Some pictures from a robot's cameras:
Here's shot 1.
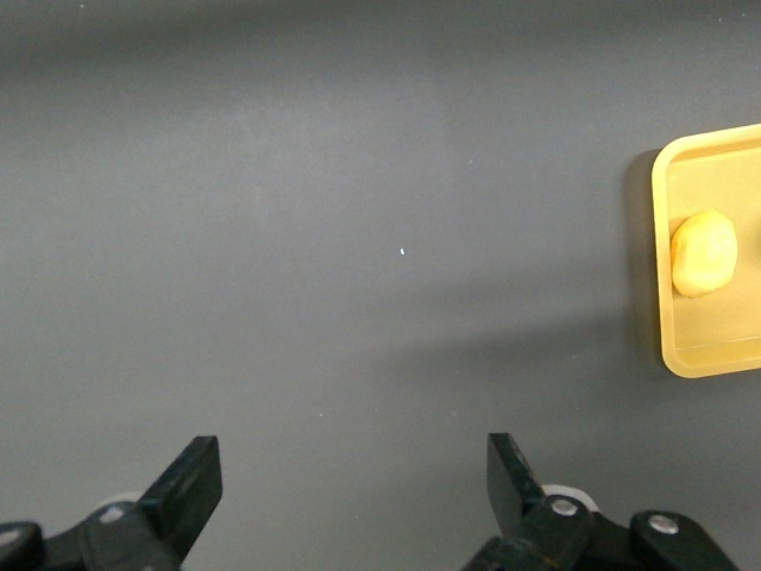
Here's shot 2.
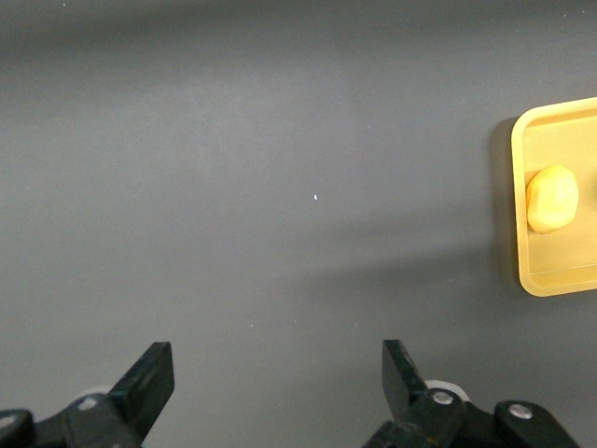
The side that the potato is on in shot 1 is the right.
